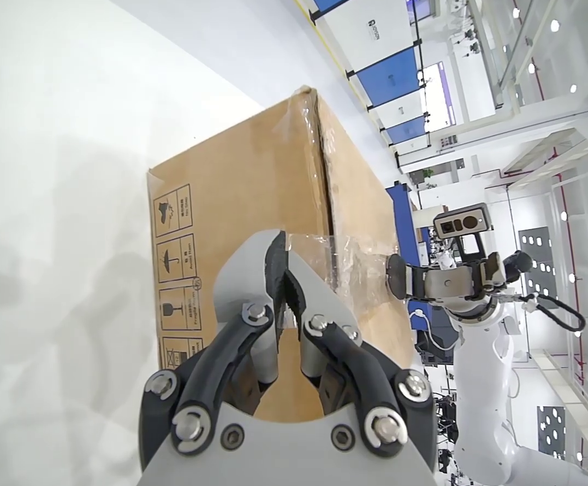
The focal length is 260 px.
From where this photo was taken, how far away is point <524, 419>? 5.0 meters
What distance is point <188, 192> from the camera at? 0.2 meters
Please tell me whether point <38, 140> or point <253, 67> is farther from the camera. point <253, 67>
